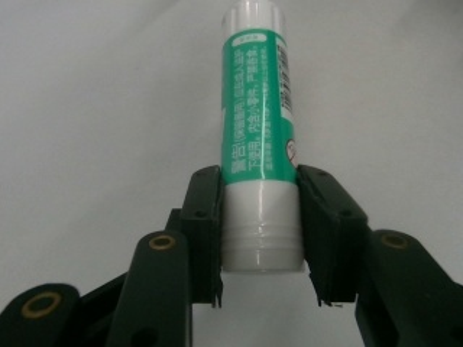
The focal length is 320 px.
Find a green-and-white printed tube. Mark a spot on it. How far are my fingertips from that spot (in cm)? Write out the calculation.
Where the fingertips would meet: at (252, 194), depth: about 11.4 cm
Green-and-white printed tube: at (261, 227), depth: about 7.9 cm
Forward = object depth - fingertip depth = 7.9 - 11.4 = -3.5 cm
Right of the fingertips: about -0.1 cm
Down from the fingertips: about 0.6 cm
Total distance = sqrt(forward^2 + right^2 + down^2) = sqrt((-3.5)^2 + (-0.1)^2 + 0.6^2) = 3.6 cm
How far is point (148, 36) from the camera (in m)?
0.184
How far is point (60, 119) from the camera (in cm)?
16.4
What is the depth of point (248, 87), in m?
0.090
